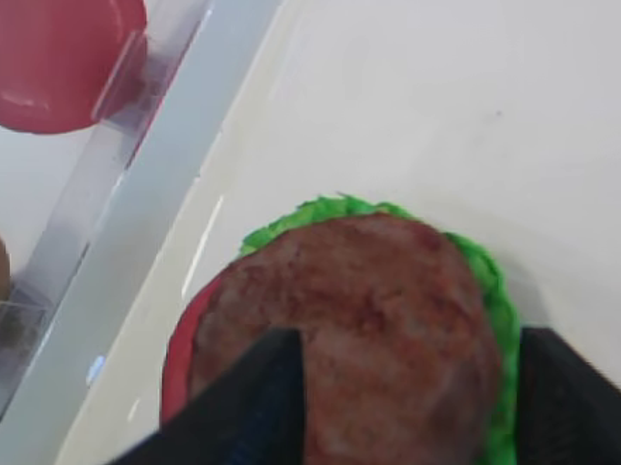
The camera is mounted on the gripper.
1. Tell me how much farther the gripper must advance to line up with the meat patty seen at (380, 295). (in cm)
3.9 cm
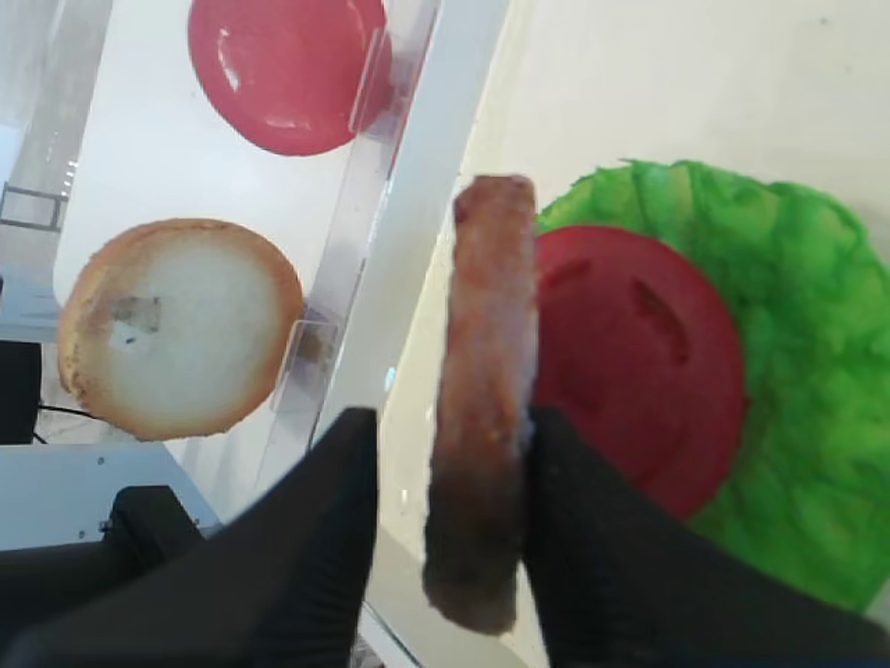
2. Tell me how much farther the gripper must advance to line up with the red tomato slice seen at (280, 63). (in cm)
16.5 cm
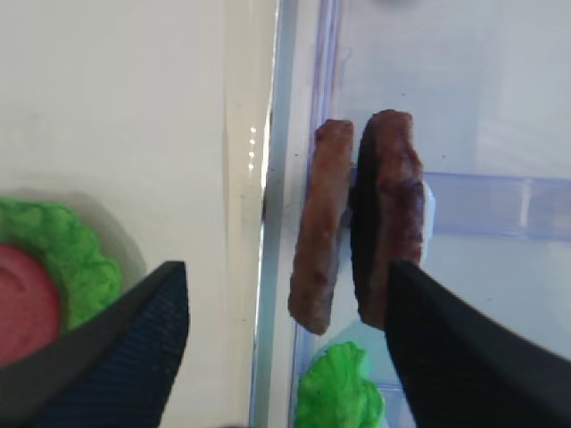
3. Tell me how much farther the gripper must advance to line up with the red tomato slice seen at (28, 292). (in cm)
8.5 cm
